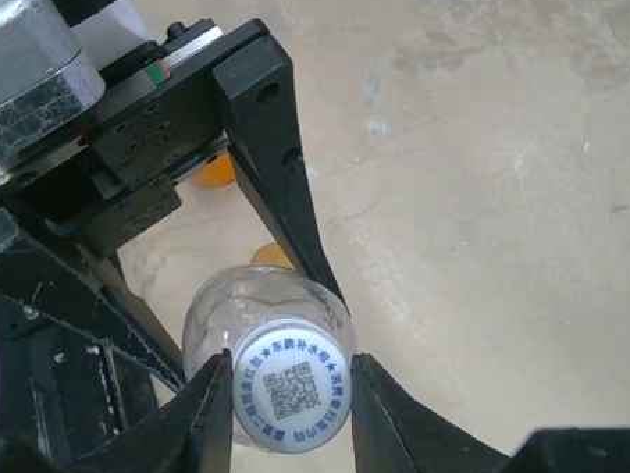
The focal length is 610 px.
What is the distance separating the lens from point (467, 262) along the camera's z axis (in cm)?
44.4

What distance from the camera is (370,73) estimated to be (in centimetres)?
52.2

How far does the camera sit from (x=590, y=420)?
389mm

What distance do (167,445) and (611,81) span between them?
0.48 meters

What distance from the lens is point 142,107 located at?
166mm

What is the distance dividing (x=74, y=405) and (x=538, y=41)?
0.48 metres

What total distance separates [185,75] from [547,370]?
1.096 ft

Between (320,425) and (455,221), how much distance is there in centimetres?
34.1

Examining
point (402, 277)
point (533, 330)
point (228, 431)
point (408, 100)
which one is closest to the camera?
point (228, 431)

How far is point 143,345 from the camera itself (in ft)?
0.68

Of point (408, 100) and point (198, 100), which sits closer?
point (198, 100)

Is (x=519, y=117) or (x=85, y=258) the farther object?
(x=519, y=117)

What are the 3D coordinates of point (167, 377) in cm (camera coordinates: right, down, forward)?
(-5.3, 5.1, 21.7)

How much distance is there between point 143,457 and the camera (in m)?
0.08

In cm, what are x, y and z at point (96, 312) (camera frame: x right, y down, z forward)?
(-7.0, 2.4, 19.3)

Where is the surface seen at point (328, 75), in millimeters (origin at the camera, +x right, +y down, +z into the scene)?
(12, -142, 533)

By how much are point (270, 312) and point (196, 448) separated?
10.5 cm

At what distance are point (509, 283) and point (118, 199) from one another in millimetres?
307

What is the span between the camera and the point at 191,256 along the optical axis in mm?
507

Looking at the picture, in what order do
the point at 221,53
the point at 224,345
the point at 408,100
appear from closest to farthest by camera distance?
the point at 221,53 → the point at 224,345 → the point at 408,100

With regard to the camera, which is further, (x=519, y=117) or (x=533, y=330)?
(x=519, y=117)

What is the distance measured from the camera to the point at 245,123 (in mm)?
180

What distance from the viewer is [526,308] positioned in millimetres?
423
